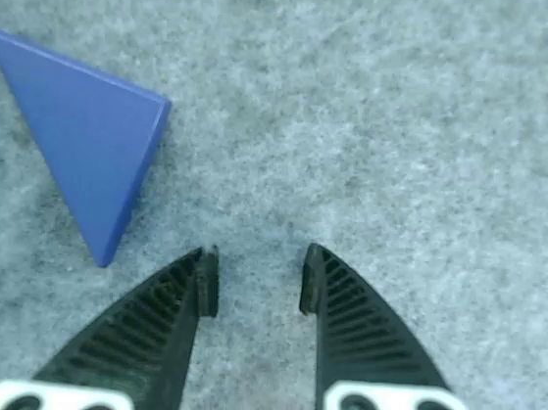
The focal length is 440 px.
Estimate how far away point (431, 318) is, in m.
0.121
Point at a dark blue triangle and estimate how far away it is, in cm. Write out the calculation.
Position in the image: (95, 123)
Opposite edges: (40, 150), (154, 94)
Apparent span = sqrt((154 - 40)^2 + (150 - 94)^2) = 127 px
Real span ≈ 3.0 cm
Distance = focal length * real span / apparent span = 440 * 3.0 / 127 = 10.4 cm
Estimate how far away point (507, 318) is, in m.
0.121
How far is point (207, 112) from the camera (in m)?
0.116
